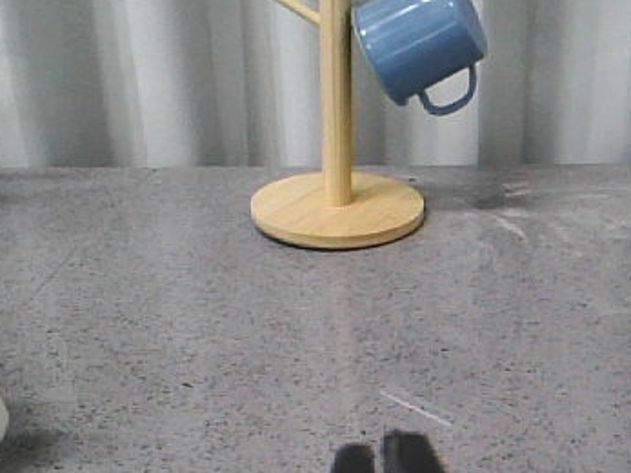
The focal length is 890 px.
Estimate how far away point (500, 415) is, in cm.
41.4
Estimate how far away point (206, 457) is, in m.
0.390
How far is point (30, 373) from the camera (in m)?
0.458
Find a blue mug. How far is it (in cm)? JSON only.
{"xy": [419, 31], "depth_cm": 55.1}
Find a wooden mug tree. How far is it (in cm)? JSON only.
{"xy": [337, 208], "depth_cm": 63.5}
